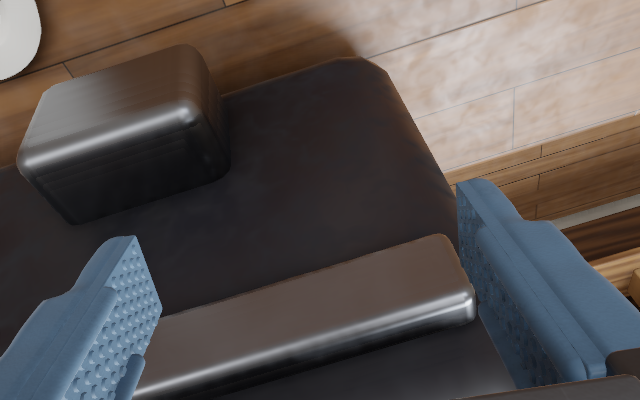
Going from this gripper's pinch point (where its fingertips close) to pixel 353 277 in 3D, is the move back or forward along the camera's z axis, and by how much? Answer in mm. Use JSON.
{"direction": "forward", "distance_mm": 181}

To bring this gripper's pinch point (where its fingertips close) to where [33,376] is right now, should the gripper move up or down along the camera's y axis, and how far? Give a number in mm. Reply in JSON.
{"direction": "down", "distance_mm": 20}

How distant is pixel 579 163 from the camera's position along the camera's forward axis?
2187 mm

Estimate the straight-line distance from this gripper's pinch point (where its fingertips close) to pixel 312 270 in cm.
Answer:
23.6

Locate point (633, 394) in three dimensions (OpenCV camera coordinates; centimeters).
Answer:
(3.8, 2.3, 6.0)

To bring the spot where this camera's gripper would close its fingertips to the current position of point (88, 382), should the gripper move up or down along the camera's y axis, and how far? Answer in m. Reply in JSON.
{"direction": "down", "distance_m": 0.025}

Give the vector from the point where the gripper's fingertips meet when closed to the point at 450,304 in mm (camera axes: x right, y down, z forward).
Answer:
(86, 50, 155)

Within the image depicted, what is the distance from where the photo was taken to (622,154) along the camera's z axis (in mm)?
2196

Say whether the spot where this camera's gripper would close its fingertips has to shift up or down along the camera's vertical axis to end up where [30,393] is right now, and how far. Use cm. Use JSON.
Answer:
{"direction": "down", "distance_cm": 2.1}

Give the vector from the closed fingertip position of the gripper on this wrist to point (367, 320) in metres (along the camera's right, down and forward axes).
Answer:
(0.035, 0.060, 0.158)

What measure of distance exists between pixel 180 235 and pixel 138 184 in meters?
0.072

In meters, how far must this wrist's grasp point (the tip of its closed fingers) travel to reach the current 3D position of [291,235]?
0.264

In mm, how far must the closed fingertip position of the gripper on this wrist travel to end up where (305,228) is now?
265

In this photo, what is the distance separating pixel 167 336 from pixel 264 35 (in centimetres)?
39.8

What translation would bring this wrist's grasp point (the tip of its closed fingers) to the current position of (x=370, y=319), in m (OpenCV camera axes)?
(0.037, 0.060, 0.158)

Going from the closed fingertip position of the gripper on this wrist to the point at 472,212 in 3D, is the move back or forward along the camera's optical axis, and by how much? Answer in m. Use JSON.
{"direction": "back", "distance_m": 0.024}

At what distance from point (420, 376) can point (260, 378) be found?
0.102 metres

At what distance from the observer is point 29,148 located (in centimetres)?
44.6

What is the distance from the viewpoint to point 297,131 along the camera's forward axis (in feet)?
1.682

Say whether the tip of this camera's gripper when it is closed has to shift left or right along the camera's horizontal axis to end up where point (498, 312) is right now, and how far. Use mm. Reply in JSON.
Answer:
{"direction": "right", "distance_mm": 49}
